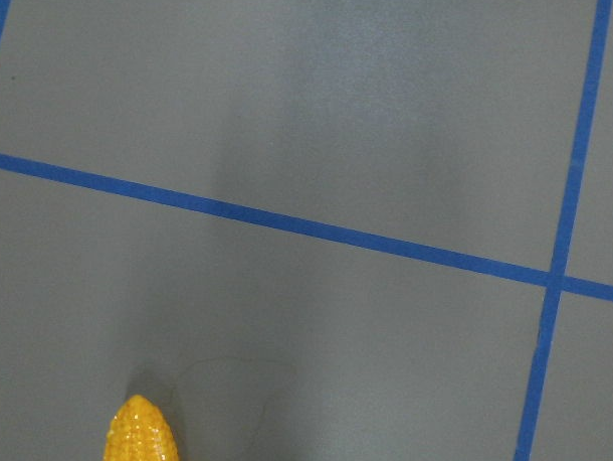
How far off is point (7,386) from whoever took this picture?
Around 30.3 cm.

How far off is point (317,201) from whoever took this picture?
Around 30.5 cm.

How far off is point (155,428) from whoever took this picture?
Around 27.5 cm.

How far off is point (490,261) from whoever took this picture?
Around 30.3 cm.

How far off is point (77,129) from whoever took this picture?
Around 30.9 cm.

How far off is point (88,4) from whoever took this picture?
Around 31.2 cm.

